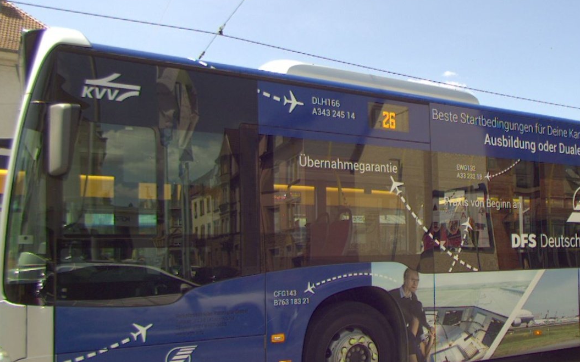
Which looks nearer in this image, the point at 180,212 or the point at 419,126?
the point at 180,212

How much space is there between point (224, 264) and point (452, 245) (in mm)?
2228

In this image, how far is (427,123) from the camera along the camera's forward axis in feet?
17.1

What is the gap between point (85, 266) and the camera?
12.5ft

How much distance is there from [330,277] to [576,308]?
3.23 meters

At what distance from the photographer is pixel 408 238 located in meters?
7.84

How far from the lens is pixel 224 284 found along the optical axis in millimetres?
4207

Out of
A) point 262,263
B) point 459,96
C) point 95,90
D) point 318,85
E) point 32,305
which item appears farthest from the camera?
point 459,96

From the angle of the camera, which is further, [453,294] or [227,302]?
[453,294]

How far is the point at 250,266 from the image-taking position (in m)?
4.34

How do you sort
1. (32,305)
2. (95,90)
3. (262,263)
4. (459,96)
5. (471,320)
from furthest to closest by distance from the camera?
(459,96)
(471,320)
(262,263)
(95,90)
(32,305)

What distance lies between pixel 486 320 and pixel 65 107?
4.17 metres

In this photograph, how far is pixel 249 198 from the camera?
451 cm

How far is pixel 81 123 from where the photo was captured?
4068 millimetres

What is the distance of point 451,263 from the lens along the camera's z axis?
204 inches

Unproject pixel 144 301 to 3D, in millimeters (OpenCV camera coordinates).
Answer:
(-1030, 834, 3971)

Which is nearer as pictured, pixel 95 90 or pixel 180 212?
pixel 95 90

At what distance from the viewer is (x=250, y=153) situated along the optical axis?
175 inches

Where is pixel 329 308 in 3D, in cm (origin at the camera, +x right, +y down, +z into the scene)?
(35, 106, 463)

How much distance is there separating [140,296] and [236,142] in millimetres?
1310

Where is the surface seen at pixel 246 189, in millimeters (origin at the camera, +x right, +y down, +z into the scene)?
(-336, 73, 4393)

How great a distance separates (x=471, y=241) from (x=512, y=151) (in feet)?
7.39

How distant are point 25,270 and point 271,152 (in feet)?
11.1
